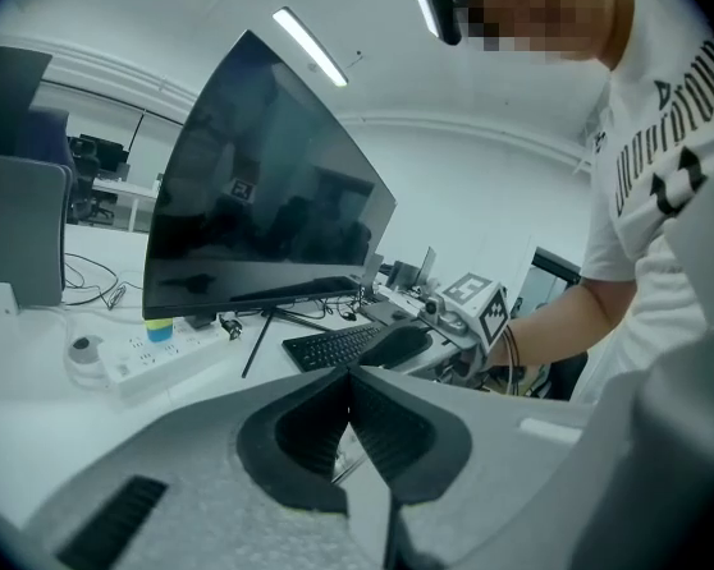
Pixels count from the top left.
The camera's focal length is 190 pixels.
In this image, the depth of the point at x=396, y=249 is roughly 251.4 centimeters.
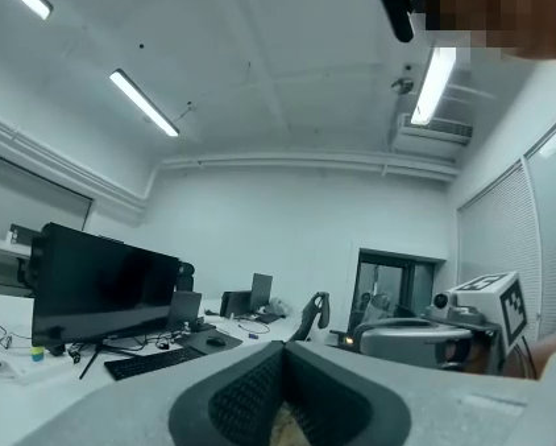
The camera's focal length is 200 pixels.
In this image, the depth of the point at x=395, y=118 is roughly 238.8 centimeters.
